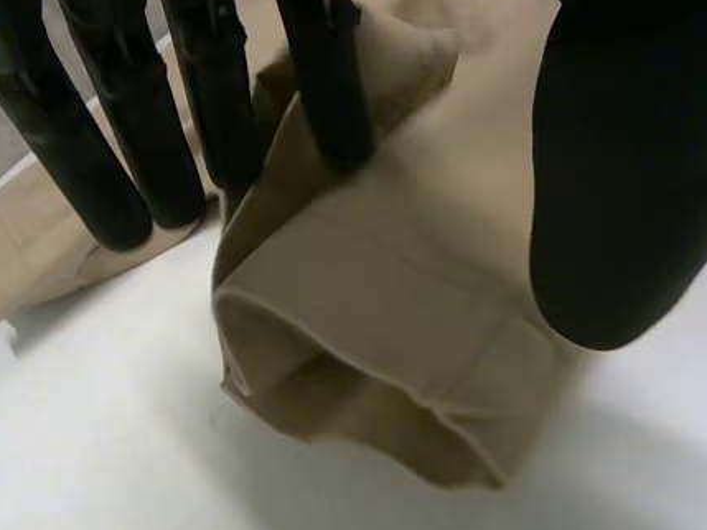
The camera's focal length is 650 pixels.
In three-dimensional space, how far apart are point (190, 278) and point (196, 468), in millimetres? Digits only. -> 108
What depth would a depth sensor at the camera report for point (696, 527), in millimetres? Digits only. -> 163
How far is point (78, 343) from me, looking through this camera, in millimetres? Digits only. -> 302
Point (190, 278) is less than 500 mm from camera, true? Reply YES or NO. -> YES.
